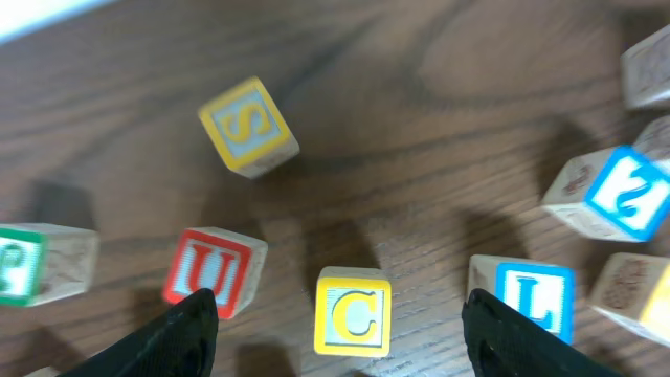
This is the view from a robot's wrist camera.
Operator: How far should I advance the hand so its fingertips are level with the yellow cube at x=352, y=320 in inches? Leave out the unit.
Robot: 1.0
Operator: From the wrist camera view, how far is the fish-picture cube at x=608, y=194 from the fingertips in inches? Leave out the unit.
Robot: 4.8
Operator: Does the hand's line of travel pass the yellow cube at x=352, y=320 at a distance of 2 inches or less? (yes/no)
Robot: yes
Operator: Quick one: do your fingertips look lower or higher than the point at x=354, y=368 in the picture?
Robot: higher
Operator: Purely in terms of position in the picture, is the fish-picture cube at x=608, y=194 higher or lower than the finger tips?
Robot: higher
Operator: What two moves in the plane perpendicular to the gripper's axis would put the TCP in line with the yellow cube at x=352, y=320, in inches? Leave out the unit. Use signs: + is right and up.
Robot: (0.3, -1.3)
